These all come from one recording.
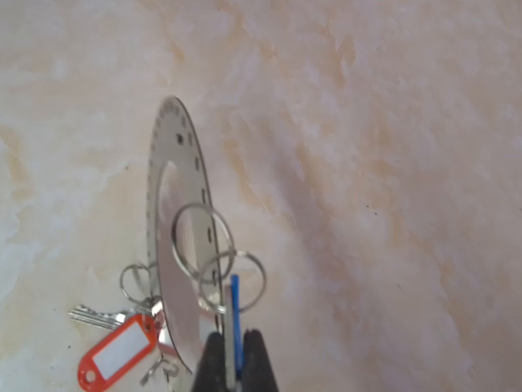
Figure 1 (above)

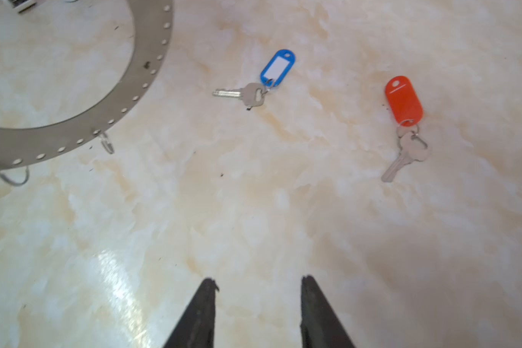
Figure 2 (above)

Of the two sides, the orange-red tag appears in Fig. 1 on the left.
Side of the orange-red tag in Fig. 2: right.
